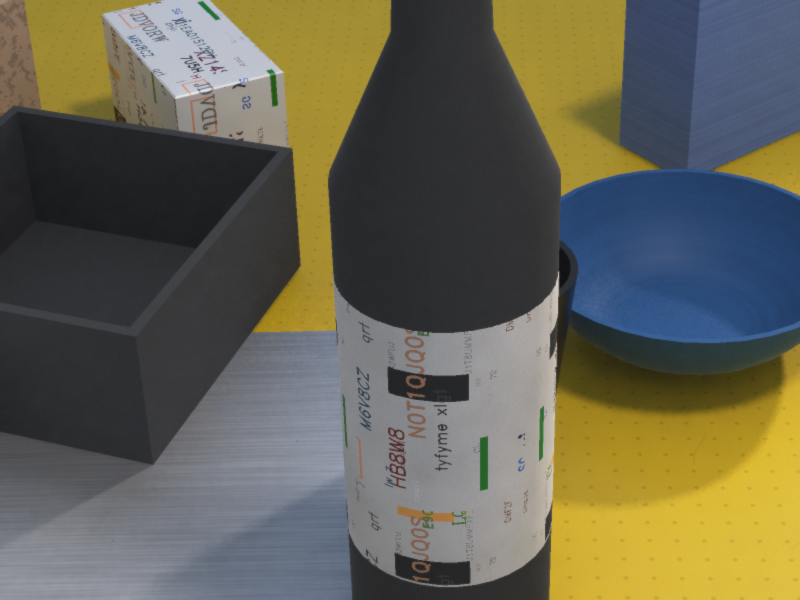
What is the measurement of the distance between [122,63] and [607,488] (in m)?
0.389

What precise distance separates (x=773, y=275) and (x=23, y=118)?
379mm

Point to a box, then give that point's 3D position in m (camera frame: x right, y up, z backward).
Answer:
[193, 73], at (-0.107, 0.117, -0.894)

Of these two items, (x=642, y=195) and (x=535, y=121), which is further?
(x=642, y=195)

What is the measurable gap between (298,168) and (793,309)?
29.2cm

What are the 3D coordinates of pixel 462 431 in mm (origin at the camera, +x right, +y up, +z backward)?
(21, -44, -575)

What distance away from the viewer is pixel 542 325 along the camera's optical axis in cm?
57.1

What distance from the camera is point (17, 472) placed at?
73.6 centimetres

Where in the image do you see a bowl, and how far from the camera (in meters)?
[685, 269], 0.847 meters

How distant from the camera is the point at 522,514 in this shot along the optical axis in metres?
0.607

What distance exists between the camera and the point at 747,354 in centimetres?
74.1

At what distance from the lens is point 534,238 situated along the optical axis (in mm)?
547

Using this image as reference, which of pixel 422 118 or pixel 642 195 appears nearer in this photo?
pixel 422 118

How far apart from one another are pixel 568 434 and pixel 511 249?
0.744 ft

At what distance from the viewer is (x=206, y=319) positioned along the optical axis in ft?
2.512

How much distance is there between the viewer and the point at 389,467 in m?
0.591

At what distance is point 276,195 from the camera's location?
81.9 centimetres

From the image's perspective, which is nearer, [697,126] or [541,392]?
[541,392]

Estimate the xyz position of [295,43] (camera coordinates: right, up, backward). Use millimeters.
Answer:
(-66, 161, -1086)
